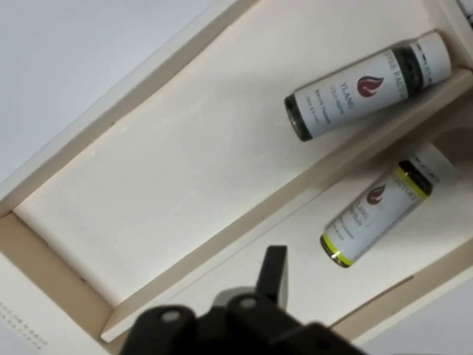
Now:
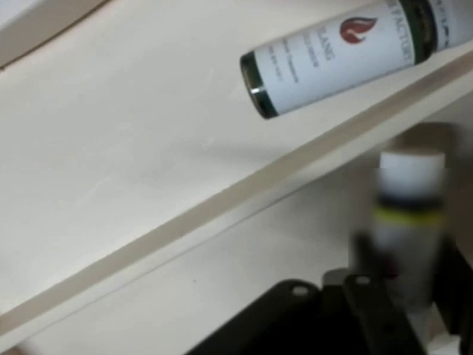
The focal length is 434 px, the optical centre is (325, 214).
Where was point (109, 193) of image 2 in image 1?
[193, 204]
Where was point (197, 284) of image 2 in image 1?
hidden
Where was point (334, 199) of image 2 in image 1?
[357, 191]
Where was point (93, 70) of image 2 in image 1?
[177, 118]
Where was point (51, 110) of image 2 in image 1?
[148, 149]
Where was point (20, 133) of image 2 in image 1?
[128, 168]
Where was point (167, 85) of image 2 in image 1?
[229, 122]
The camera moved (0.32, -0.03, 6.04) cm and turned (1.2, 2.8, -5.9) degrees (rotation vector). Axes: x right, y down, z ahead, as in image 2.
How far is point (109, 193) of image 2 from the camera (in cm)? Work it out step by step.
Match in image 1: (193, 204)
Lens distortion: small
With the camera's turn undone = (193, 204) rotated by (-1.2, -2.8, 5.9) degrees = (171, 198)
Parallax in x = 171 - 109 = 62 px
Pixels from centre = 171 - 325 = -154 px
Depth = (focal length · move right - pixels from centre · move ahead) / parallax = (434 · 0.32 - (-154) · 6.04) / 62 = (138.88 - (-930.16)) / 62 = 1069.04 / 62 = 17.2 cm
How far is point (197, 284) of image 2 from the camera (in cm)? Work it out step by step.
Match in image 1: hidden, so can't triangulate
Estimated depth ≈ 18.8 cm
